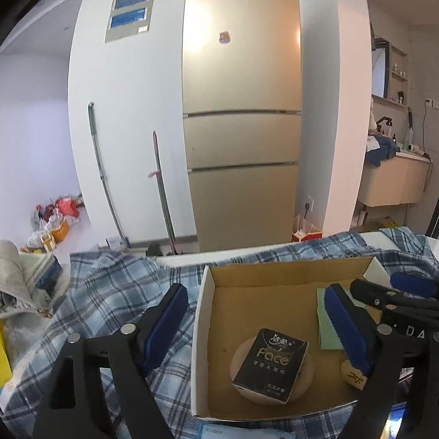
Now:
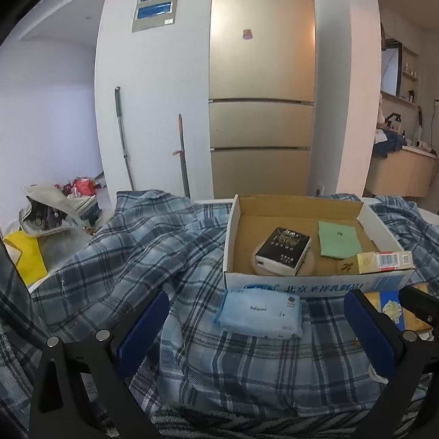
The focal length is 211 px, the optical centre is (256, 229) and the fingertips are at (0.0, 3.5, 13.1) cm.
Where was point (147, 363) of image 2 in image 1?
out of view
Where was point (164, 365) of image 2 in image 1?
out of view
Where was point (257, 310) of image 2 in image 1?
out of view
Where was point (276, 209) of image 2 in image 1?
[261, 279]
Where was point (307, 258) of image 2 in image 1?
[303, 369]
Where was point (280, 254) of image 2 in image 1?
[267, 383]
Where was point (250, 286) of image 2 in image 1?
[229, 424]
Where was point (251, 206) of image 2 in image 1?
[228, 278]
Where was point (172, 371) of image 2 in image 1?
out of view
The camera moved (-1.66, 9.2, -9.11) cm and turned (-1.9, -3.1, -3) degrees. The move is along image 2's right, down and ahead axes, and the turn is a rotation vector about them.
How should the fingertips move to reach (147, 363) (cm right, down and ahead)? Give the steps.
Same point in image 1: out of view, so can't triangulate
Estimated depth ≈ 13.7 cm
Right of the camera ≈ -9.4 cm
Down from the camera ≈ 11.6 cm
Offset = (right, down, depth) − fingertips = (-9.4, 11.6, 13.7) − (0.0, 3.5, 13.1) = (-9.4, 8.1, 0.6) cm
Between the fingers? no
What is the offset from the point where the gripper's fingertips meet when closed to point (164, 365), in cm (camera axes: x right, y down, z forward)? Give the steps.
Same point in image 1: out of view, so can't triangulate
Estimated depth ≈ 14.5 cm
Right of the camera ≈ -8.2 cm
Down from the camera ≈ 12.1 cm
Offset = (right, down, depth) − fingertips = (-8.2, 12.1, 14.5) − (0.0, 3.5, 13.1) = (-8.2, 8.6, 1.4) cm
Between the fingers? no
